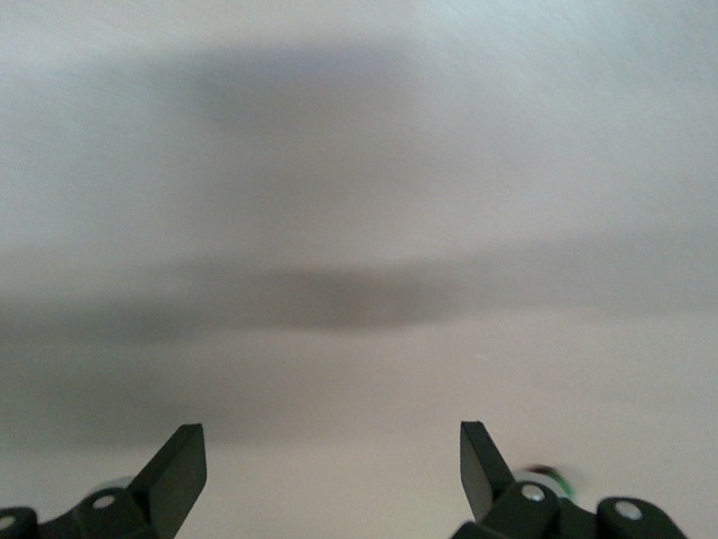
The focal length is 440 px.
Please compute the straight-line distance between point (390, 350) and point (178, 184). In centimetres, please. No need to be exact. Tell me briefly.
Straight line: 15 cm.

is point (249, 419) behind point (178, 184) depth-wise
Write 1 for yes and 0 for no.
1

What distance is point (342, 177) from the camera at (centimetres)? No need to be exact. Tell me briefly.
Looks like 21 cm.

Estimate the camera's range to point (559, 437). In centimetres, please. No need to be exact. Tell me briefly.
The depth is 28 cm.

Is point (292, 126) in front of point (390, 350), as seen from the camera? Write 1 for yes and 0 for no.
1

Could you work out the distance between point (342, 177) and point (292, 126) (centimetres)? No need to be exact. Tell me briefly.
Somewhere around 3 cm.

Depth estimate for point (651, 302), please. In centimetres, please. No need to be exact. Tell me briefly.
Approximately 23 cm.

